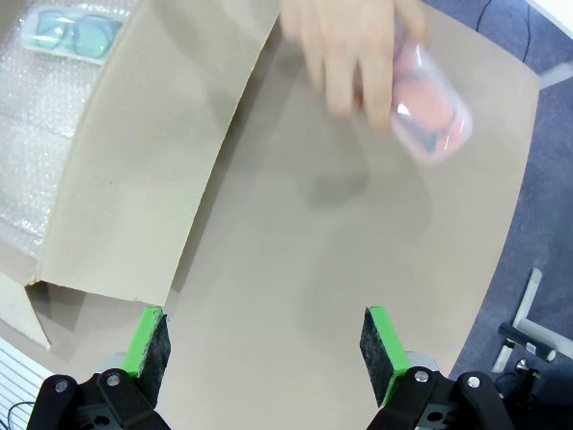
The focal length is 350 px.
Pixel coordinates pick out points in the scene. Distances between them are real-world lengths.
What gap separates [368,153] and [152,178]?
21.1 centimetres

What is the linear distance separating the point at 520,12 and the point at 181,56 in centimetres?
182.3

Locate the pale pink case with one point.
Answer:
(427, 108)

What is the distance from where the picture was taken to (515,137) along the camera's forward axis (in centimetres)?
35.5

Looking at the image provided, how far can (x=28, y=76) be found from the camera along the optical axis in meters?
0.327

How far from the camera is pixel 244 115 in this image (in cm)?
34.3

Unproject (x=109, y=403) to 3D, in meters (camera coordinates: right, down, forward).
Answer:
(-0.048, 0.050, 0.075)

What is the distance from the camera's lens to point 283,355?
349mm

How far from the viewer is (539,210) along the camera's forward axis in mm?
1205

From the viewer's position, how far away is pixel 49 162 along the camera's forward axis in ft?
1.083

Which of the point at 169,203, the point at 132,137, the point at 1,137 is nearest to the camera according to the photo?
the point at 132,137

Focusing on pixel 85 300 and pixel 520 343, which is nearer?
pixel 85 300

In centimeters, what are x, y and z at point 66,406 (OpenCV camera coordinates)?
(-6.1, 5.2, 7.1)

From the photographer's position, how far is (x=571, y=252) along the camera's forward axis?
3.988ft

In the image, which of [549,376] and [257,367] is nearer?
[257,367]

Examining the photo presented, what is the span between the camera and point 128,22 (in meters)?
0.245

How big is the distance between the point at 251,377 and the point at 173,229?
180mm

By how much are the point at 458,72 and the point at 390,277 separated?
0.251 meters
